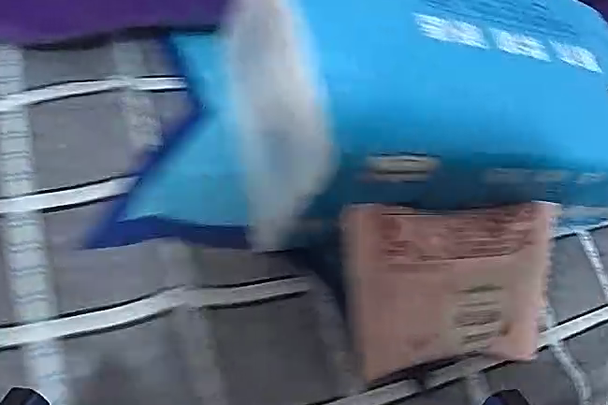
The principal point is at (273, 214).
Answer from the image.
- Find the pink packet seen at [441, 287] in the camera frame (x right, y down, z forward) and report its coordinates in meters.
= 0.049, 0.014, 0.157
